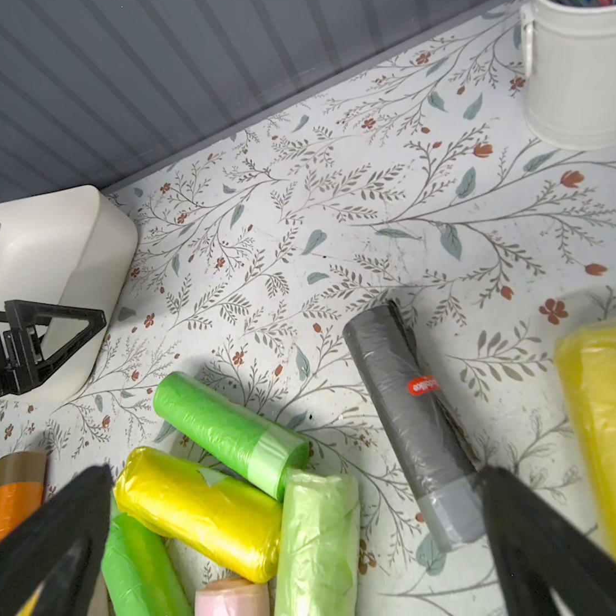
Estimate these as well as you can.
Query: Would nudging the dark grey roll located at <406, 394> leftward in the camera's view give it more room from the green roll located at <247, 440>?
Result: no
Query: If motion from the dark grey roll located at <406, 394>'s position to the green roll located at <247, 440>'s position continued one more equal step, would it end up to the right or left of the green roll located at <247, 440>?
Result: left
